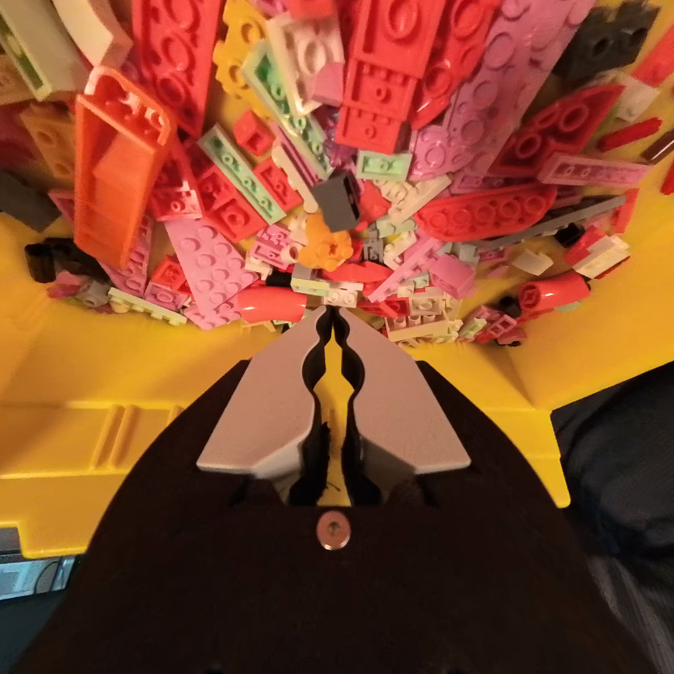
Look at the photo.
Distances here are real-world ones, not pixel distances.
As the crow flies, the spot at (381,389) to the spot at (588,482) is 36.8cm.
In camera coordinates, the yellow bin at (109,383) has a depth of 12.4cm.
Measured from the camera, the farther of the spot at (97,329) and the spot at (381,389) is the spot at (97,329).
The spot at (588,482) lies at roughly 30.6cm from the camera.
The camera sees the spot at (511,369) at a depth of 19.5cm.
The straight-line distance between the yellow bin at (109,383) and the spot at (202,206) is 9.0cm.
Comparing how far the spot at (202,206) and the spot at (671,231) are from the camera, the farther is the spot at (671,231).
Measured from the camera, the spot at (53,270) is 11.4cm away.
